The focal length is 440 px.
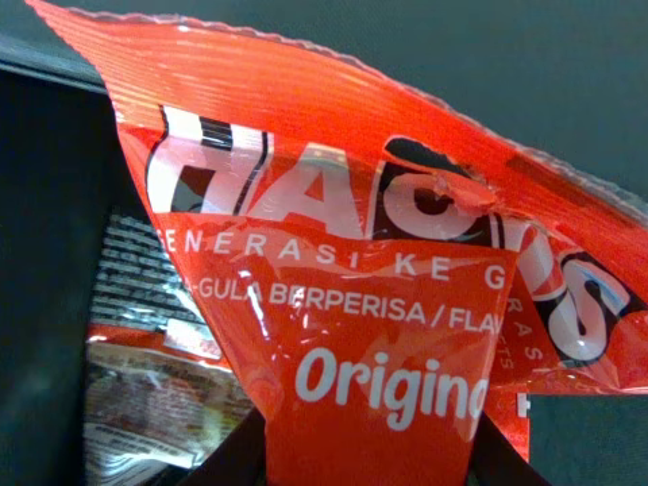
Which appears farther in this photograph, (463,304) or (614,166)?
(614,166)

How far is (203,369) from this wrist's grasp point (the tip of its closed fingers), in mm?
114

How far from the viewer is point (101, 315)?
0.603ft

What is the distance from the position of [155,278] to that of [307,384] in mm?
128

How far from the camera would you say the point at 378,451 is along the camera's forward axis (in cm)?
6.6

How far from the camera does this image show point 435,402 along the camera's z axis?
67 millimetres

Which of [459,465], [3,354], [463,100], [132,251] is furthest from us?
[132,251]

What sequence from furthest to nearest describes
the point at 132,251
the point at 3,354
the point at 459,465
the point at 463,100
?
1. the point at 132,251
2. the point at 3,354
3. the point at 463,100
4. the point at 459,465

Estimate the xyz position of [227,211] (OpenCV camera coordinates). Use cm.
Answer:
(-1.7, -0.6, 8.0)

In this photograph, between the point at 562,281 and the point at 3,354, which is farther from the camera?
the point at 3,354

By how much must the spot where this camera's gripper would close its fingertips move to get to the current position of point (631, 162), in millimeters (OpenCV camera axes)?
(71, -54, 10)

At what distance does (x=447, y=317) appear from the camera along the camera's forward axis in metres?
0.068

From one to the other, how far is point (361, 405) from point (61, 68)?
0.303ft

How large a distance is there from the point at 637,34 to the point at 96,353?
222 mm

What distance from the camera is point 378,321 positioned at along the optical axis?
0.227 ft

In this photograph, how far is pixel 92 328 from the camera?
0.186 metres

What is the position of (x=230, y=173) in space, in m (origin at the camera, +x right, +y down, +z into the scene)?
(-0.017, -0.013, 0.082)

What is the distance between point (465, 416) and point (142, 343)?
15.6 centimetres

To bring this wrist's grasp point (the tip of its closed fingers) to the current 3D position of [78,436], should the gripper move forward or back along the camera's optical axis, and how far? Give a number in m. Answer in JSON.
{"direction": "forward", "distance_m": 0.104}

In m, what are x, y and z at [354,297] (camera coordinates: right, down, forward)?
(0.005, 0.009, 0.070)

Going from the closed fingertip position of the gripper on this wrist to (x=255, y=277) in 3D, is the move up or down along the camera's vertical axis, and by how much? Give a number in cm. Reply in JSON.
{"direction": "up", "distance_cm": 2.8}

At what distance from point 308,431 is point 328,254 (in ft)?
0.091

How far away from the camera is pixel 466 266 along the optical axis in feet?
0.229

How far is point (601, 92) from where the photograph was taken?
0.108 metres

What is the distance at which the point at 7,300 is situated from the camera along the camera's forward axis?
0.444ft
